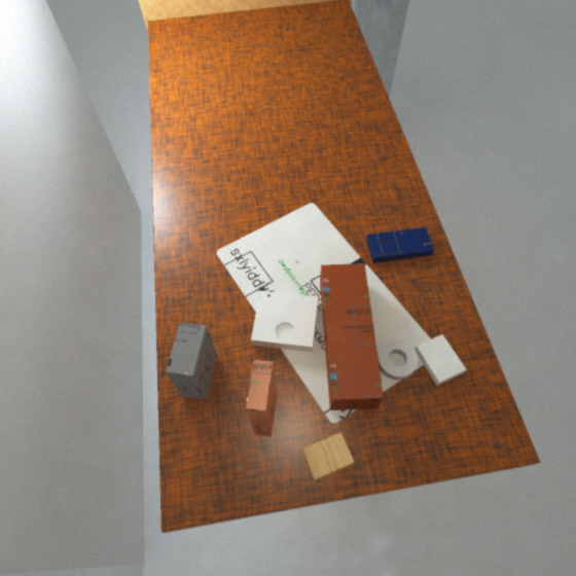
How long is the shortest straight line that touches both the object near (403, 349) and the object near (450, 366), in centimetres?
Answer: 0.7
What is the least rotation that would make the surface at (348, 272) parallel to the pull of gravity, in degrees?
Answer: 90
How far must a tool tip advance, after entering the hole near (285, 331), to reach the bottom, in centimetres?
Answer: 0.6
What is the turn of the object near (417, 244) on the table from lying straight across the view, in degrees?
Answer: 8
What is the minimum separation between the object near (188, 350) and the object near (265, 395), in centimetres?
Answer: 9.2
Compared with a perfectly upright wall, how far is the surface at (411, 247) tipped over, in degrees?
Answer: 88
